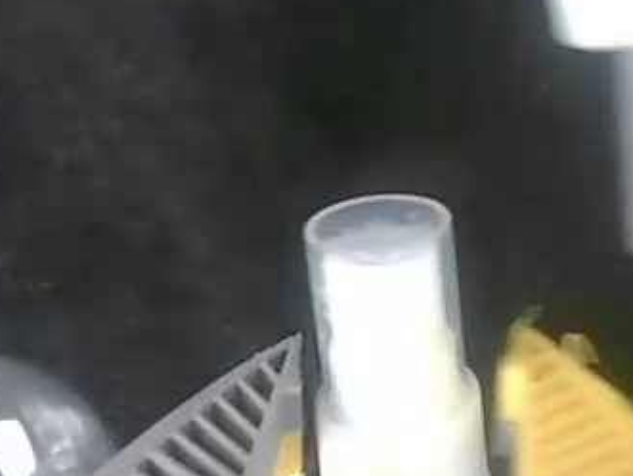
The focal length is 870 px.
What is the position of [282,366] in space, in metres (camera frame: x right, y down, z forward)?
(-0.005, 0.018, 0.121)

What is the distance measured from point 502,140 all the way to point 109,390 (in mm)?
67

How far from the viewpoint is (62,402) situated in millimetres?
130

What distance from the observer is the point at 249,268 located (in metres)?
0.119

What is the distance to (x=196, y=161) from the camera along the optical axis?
0.113 metres

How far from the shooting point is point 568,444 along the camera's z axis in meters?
0.105

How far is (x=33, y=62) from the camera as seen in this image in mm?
110

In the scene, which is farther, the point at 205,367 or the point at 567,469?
the point at 205,367

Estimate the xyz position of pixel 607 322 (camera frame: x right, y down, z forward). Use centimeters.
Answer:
(4.1, 1.2, 12.1)

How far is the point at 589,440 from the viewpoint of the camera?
0.105 m

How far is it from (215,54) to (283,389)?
0.144 feet

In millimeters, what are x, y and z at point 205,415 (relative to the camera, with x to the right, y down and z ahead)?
(-14, 23, 113)

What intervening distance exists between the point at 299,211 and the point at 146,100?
2.4 cm

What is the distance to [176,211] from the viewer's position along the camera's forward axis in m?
0.116

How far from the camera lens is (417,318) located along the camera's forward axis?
0.361 feet

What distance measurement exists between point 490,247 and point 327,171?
2.4 centimetres

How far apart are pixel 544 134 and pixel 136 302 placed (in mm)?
59

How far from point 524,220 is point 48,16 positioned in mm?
64

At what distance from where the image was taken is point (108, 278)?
0.121 m
